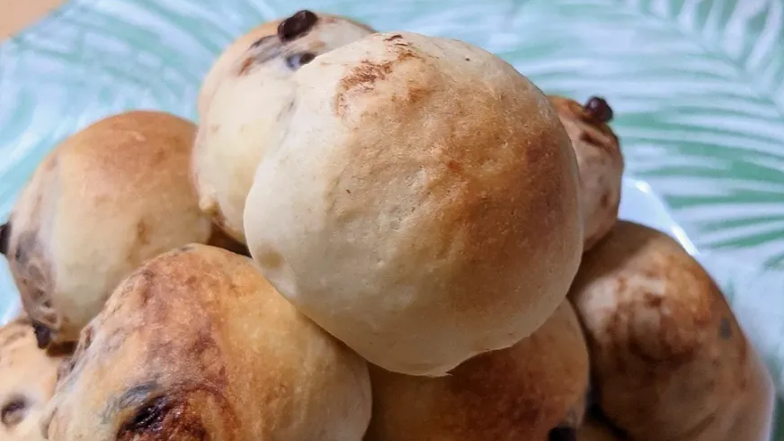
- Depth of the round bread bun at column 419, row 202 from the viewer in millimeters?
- About 226 millimetres
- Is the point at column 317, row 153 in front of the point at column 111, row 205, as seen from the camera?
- Yes
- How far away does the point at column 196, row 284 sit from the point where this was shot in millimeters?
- About 244 millimetres
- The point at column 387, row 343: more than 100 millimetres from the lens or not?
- Yes
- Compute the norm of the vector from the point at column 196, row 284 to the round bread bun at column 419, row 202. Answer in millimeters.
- About 48 millimetres
